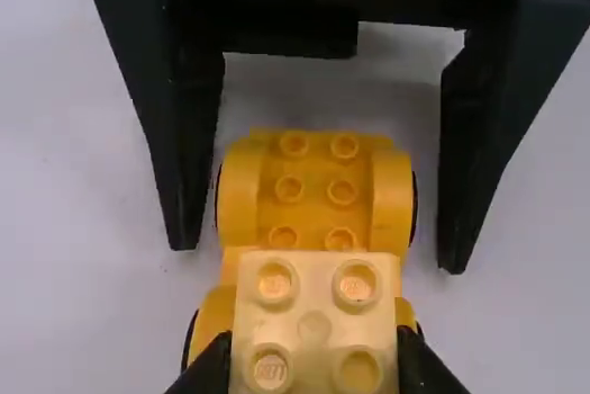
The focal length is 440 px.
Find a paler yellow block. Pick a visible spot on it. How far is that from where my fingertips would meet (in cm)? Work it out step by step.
Where the fingertips would meet: at (315, 352), depth ≈ 9.5 cm
Paler yellow block: at (315, 364), depth ≈ 8.3 cm
Ahead = object depth − fingertip depth = 8.3 − 9.5 = -1.2 cm
Right of the fingertips ≈ 0.0 cm
Down from the fingertips ≈ -0.2 cm
Straight-line distance = √(ahead² + right² + down²) = √((-1.2)² + 0.0² + (-0.2)²) = 1.2 cm
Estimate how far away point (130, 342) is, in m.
0.136
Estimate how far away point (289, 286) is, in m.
0.089
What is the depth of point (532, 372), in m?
0.133
